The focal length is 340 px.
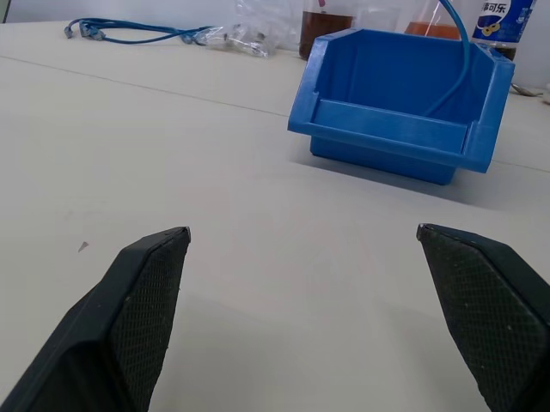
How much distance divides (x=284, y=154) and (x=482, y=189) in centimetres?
14.4

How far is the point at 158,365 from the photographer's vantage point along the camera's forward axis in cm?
7.8

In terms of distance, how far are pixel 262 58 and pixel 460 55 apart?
355mm

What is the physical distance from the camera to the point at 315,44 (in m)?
0.242

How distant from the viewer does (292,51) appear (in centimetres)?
66.6

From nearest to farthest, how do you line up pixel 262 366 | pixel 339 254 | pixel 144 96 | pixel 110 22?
pixel 262 366 < pixel 339 254 < pixel 144 96 < pixel 110 22

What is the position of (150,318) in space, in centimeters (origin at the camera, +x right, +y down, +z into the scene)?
(-2.6, 2.4, 7.2)

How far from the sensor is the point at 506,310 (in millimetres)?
65

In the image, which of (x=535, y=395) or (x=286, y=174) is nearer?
(x=535, y=395)

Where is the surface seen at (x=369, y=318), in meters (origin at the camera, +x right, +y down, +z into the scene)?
(0.039, 0.045, 0.134)

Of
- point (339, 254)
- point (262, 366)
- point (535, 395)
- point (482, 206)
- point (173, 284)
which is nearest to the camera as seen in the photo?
point (535, 395)

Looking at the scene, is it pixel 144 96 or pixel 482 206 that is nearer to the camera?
pixel 482 206

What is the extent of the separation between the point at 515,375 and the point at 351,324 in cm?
7.2

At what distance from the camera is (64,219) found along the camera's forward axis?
175mm

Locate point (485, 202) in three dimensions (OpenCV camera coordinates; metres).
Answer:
(0.143, -0.003, 0.225)

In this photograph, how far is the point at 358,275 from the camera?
0.155 meters

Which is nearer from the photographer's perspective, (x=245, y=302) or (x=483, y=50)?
(x=245, y=302)

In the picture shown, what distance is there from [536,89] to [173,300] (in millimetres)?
705

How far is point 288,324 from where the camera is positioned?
0.431 ft

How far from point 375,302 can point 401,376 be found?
0.109 feet

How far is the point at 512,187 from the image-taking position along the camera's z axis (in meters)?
0.243

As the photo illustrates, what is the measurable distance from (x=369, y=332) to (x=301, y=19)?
2.123ft

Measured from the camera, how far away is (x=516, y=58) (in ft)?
1.855
